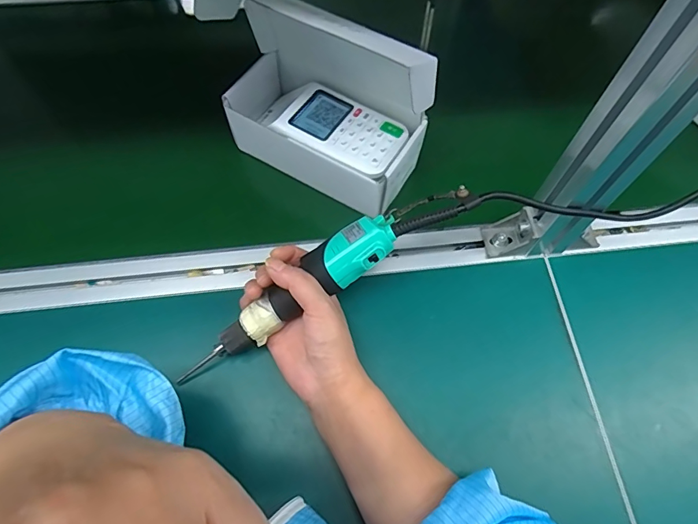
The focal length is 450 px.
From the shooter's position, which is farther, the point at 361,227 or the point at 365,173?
the point at 365,173

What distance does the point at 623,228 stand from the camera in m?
0.468

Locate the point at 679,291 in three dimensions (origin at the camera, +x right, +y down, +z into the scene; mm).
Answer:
(324, 29, 435)

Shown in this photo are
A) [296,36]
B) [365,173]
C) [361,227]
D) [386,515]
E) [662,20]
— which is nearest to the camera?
[662,20]

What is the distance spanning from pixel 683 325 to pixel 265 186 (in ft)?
2.500

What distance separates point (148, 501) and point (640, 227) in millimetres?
508

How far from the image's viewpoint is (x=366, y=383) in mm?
356

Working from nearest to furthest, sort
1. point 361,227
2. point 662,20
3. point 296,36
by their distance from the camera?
1. point 662,20
2. point 361,227
3. point 296,36

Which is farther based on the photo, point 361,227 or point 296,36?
point 296,36

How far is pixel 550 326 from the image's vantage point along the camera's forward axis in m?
0.429

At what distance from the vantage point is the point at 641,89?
0.269m

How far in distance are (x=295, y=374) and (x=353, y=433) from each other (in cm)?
6.7

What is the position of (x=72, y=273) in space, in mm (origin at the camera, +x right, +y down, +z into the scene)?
(-274, 11, 455)

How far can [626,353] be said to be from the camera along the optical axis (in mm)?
422

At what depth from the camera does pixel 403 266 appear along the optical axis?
1.470ft

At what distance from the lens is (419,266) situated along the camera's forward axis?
44.9 centimetres

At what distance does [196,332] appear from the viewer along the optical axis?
437 mm

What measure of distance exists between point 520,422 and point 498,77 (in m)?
0.893

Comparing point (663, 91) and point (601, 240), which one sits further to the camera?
point (601, 240)

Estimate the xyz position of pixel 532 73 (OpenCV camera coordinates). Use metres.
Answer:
(0.436, -0.450, 1.054)

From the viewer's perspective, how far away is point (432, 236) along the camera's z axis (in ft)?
1.514

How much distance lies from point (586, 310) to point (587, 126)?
192mm

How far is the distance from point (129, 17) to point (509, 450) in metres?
0.773
